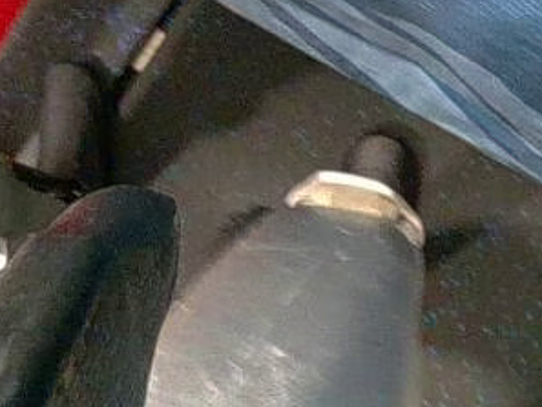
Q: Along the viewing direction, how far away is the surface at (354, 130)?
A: Somewhere near 24.0 inches.
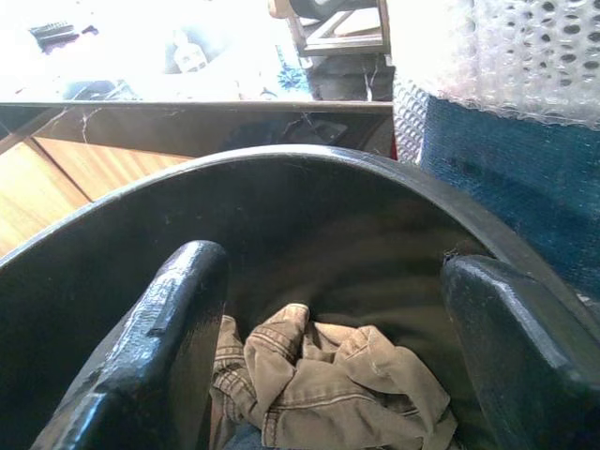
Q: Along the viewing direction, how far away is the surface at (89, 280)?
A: Somewhere near 9.7 inches.
